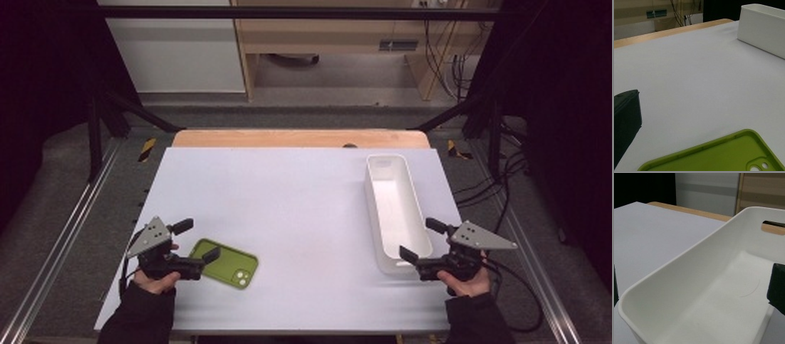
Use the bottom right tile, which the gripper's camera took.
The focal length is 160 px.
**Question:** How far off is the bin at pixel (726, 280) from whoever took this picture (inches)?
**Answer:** 10.5

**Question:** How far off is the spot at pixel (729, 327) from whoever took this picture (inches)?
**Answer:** 7.8

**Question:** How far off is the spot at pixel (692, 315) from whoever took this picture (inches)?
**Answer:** 8.2

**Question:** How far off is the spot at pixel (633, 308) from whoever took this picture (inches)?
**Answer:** 5.1

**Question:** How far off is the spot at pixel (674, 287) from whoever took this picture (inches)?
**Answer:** 6.8

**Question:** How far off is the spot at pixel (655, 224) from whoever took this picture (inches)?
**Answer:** 18.6

